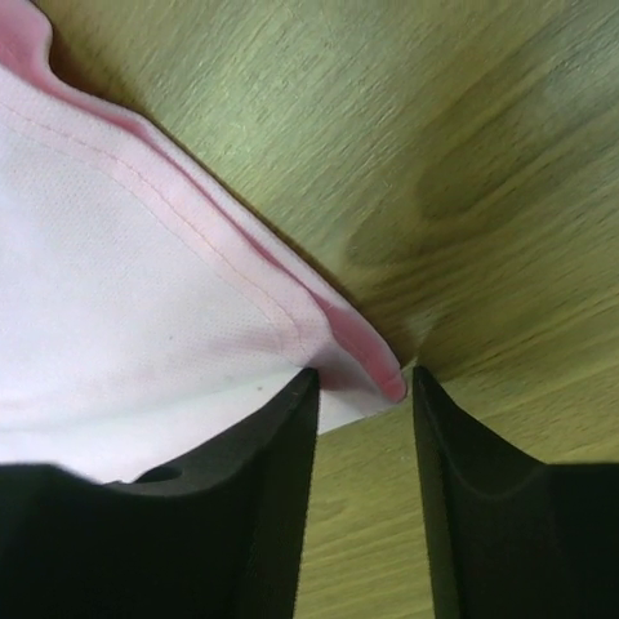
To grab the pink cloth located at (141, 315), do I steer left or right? left
